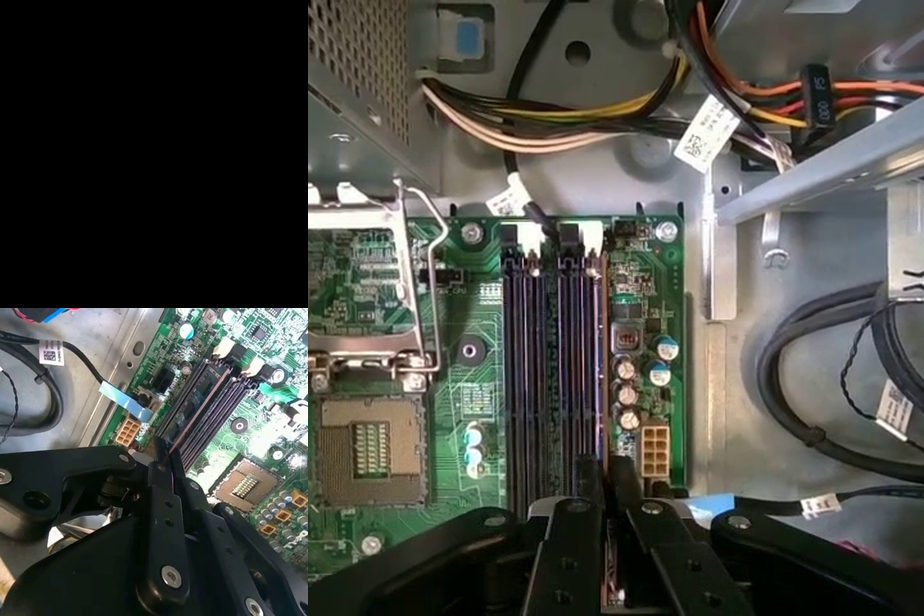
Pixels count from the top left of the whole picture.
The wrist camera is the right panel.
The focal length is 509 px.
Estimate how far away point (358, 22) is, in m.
0.118
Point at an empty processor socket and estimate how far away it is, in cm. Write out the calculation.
Position in the image: (370, 449)
Endpoints: (316, 452), (423, 450)
Span in pixels = sqrt((423 - 316)**2 + (452 - 450)**2) = 107 px
Physical span ~ 4.0 cm
Depth = focal length * physical span / span in pixels = 509 * 4.0 / 107 = 19.0 cm
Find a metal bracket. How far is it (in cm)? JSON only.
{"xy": [827, 180], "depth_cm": 11.7}
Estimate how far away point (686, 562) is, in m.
0.087
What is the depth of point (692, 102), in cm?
19.0
